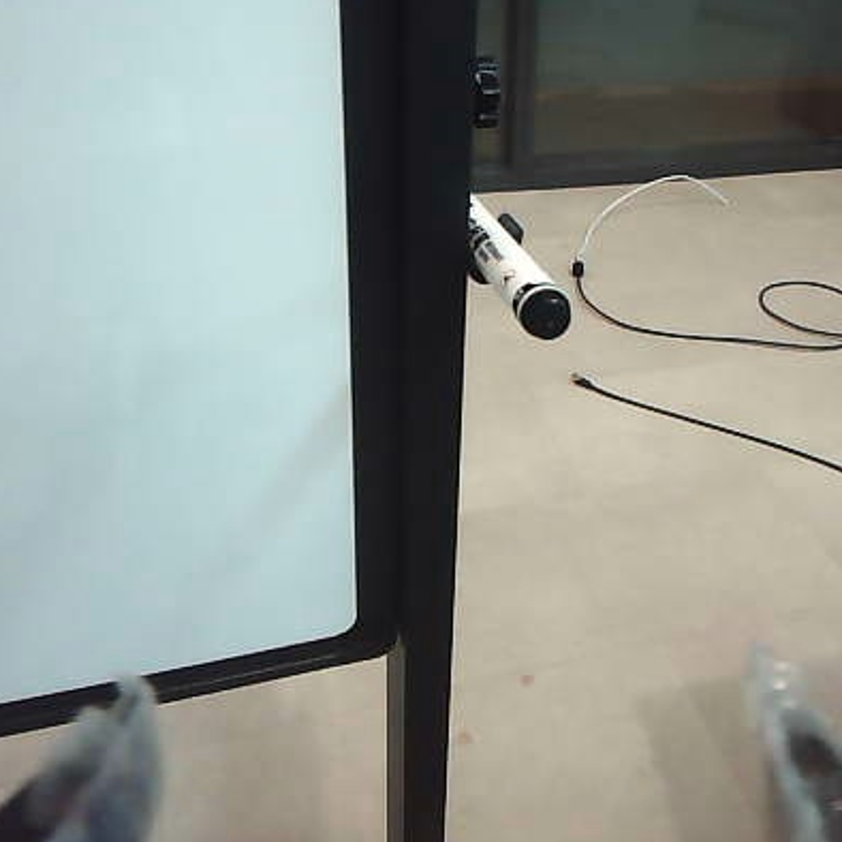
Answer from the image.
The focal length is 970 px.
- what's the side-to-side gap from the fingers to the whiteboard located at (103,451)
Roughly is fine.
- 14 centimeters left
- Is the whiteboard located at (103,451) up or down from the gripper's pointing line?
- down
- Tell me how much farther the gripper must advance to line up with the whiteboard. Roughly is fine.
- ~18 centimeters
